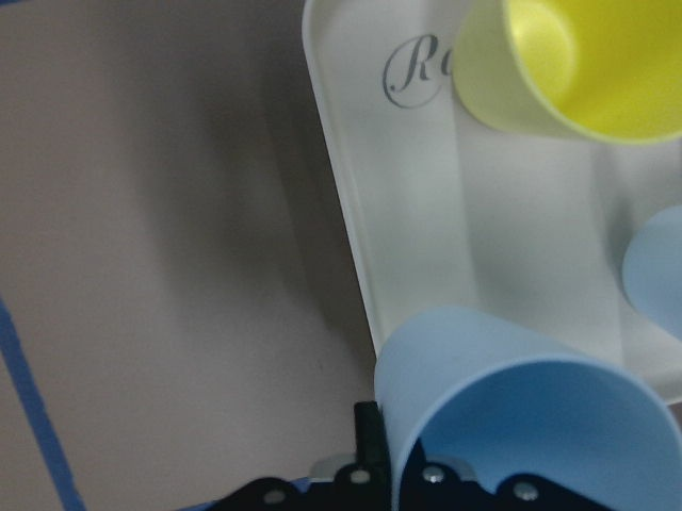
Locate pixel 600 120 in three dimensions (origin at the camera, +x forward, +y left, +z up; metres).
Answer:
(0.174, -0.090, 0.048)

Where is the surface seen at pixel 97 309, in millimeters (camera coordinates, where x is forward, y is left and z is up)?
(214, 106, -22)

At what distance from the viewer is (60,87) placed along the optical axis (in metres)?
0.196

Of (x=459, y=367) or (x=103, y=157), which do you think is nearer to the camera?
(x=459, y=367)

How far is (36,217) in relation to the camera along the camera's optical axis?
8.03 inches

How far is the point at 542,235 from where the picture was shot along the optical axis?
0.222m

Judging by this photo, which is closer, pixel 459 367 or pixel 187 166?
pixel 459 367

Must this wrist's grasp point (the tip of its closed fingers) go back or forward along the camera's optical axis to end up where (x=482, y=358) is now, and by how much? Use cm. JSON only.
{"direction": "back", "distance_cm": 2.8}

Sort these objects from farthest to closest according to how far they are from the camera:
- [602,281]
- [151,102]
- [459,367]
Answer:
[602,281]
[151,102]
[459,367]

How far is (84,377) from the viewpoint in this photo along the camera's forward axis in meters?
0.219

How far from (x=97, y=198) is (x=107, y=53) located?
5.8cm

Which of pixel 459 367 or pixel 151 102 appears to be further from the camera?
pixel 151 102

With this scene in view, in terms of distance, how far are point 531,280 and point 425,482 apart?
0.139 metres

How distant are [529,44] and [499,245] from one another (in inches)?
3.33

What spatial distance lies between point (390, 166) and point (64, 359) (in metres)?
0.165

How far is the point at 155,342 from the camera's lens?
0.219 meters

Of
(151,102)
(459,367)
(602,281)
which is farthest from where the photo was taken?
(602,281)

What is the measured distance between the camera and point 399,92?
20.5 cm

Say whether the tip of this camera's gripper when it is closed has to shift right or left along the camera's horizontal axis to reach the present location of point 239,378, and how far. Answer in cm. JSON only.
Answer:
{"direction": "left", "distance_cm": 6.0}

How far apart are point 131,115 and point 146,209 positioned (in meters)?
0.038

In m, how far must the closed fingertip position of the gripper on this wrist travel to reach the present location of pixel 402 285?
0.076

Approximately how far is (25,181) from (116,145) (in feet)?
0.131

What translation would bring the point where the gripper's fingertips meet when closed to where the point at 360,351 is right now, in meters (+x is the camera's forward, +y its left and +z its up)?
(0.065, 0.005, 0.014)

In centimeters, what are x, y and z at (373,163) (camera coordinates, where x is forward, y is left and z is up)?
(21.0, -1.3, 4.0)

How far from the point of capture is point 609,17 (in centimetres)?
18.2

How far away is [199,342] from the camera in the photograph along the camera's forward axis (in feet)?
0.722

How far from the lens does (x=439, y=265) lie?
0.220 m
